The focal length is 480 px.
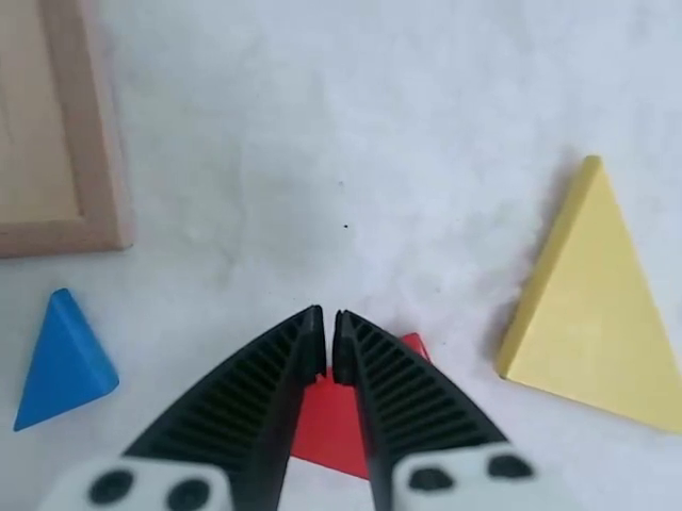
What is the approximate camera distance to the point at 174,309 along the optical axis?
0.494 ft

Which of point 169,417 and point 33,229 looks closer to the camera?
point 169,417

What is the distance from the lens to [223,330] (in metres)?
0.15

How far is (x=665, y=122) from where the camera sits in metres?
0.14

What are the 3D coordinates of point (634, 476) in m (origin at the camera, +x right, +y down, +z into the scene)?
(0.102, 0.078, 0.164)

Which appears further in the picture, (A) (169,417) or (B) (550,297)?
(B) (550,297)

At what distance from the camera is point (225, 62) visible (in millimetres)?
134

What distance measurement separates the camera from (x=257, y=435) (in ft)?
0.29

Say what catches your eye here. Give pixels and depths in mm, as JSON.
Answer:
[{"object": "small blue triangle", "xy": [64, 363], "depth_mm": 149}, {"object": "yellow triangle", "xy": [591, 289], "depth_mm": 138}, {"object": "red triangle", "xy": [331, 431], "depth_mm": 152}]

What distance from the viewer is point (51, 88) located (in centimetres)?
13.5

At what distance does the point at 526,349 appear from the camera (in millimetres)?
142

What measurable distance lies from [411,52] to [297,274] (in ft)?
0.23

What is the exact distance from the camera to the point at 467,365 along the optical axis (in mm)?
154

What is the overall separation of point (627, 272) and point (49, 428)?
18.6 centimetres

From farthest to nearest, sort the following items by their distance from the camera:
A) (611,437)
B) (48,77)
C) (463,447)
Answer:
(611,437), (48,77), (463,447)

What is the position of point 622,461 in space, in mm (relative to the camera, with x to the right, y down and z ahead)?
(97, 72, 163)

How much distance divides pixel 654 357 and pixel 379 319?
8.1 cm
